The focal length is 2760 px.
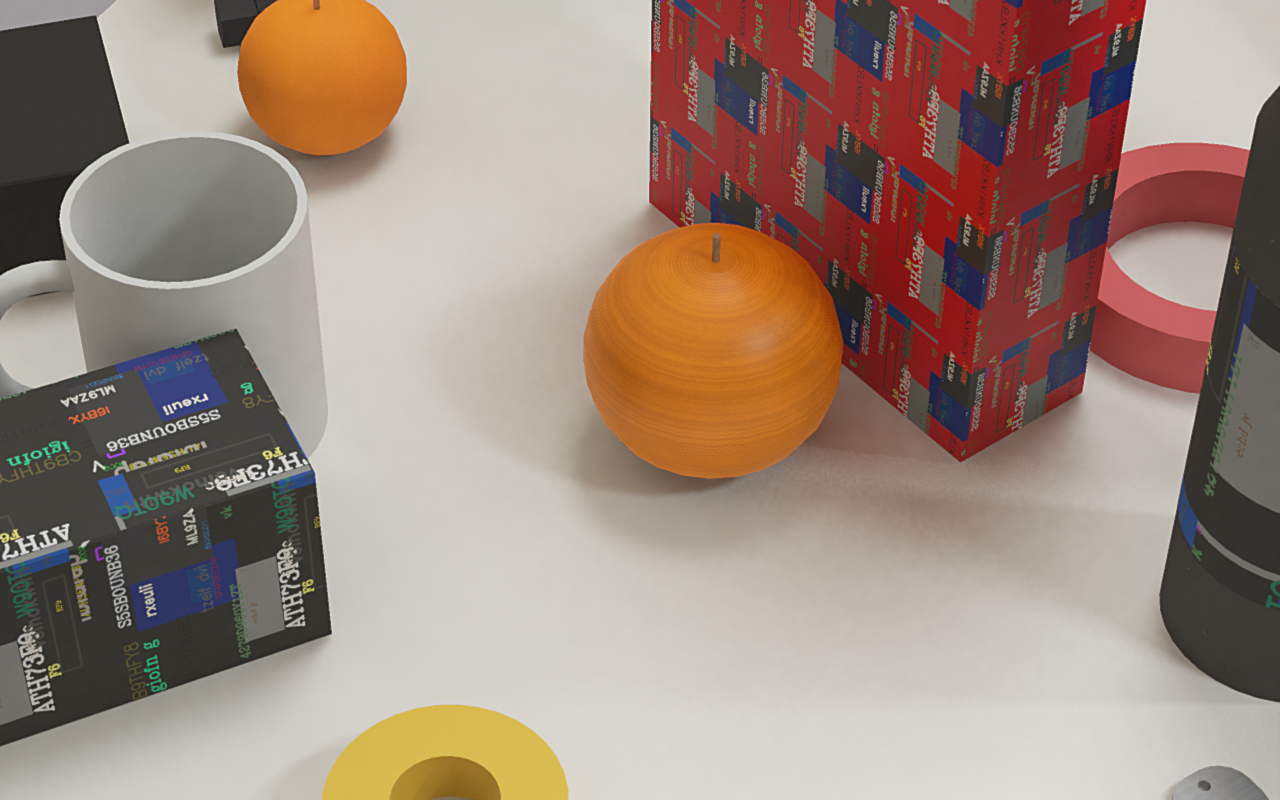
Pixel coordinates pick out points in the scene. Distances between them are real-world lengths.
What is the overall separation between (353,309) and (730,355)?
0.172 metres

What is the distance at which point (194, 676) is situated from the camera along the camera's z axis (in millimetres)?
843

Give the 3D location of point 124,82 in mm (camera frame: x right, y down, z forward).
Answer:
(-199, -122, 1063)

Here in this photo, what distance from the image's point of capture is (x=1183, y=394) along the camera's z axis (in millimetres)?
941

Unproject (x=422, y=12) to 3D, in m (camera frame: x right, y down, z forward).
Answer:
(-0.087, -0.154, 1.097)

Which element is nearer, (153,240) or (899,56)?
(899,56)

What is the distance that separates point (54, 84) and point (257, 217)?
4.64 inches

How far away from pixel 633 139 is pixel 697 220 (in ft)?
0.215

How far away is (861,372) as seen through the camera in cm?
94.2

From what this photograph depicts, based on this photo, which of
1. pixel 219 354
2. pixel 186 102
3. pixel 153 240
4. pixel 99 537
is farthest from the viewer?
pixel 186 102

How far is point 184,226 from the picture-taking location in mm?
915

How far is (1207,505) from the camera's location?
81.4cm

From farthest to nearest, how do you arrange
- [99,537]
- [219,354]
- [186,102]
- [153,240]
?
[186,102] > [153,240] > [219,354] > [99,537]

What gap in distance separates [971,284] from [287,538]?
0.227 m

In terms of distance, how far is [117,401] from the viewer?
2.720 ft

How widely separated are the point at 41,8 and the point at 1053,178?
86.4 cm

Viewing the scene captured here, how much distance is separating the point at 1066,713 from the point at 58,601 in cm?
30.3

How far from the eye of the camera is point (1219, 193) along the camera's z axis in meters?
0.996

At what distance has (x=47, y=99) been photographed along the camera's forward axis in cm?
97.0

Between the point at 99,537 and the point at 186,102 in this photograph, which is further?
the point at 186,102

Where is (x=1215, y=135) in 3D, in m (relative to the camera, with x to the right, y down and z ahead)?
(0.218, -0.100, 1.044)

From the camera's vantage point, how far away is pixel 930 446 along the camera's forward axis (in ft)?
3.024
